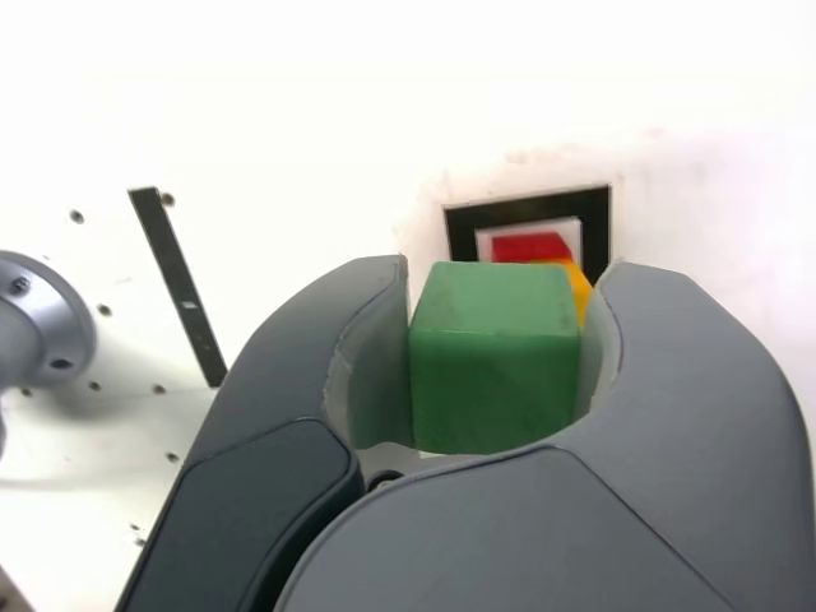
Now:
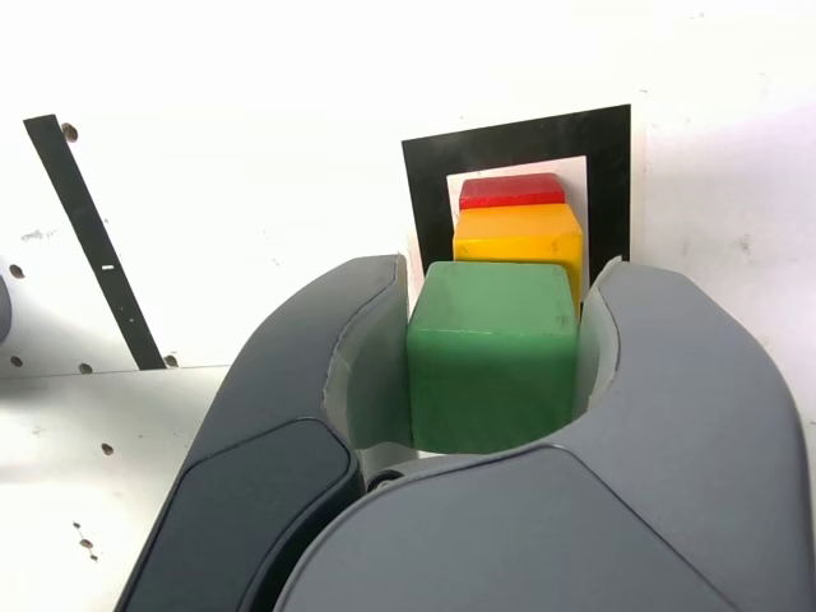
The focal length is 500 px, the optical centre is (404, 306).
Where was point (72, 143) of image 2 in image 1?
[169, 208]
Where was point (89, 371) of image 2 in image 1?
[163, 392]
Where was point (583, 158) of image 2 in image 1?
[577, 222]
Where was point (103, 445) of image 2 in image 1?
[169, 454]
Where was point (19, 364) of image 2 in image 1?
[97, 388]
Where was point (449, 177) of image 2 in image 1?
[478, 235]
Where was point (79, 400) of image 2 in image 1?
[150, 417]
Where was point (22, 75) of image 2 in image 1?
[131, 156]
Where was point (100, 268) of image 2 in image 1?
[182, 306]
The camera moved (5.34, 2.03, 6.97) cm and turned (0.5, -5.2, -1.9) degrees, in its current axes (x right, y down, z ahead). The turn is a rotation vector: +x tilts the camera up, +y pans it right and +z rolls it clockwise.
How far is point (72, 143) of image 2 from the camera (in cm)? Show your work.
In image 1: (169, 208)
Lens distortion: small
Without the rotation = (169, 208) rotated by (-0.5, 5.2, 1.9) degrees = (226, 209)
Parallax in x = 226 - 72 = 154 px
Pixels from centre = 226 - 404 = -178 px
Depth = (focal length * move right - pixels from centre * move ahead) / parallax = (500 * 5.34 - (-178) * 6.97) / 154 = (2670 - (-1240.66)) / 154 = 3910.66 / 154 = 25.4 cm
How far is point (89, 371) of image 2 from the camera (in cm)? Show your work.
In image 1: (163, 392)
Lens distortion: small
Without the rotation = (163, 392) rotated by (-0.5, 5.2, 1.9) degrees = (214, 386)
Parallax in x = 214 - 89 = 125 px
Pixels from centre = 214 - 404 = -190 px
Depth = (focal length * move right - pixels from centre * move ahead) / parallax = (500 * 5.34 - (-190) * 6.97) / 125 = (2670 - (-1324.3)) / 125 = 3994.3 / 125 = 32.0 cm
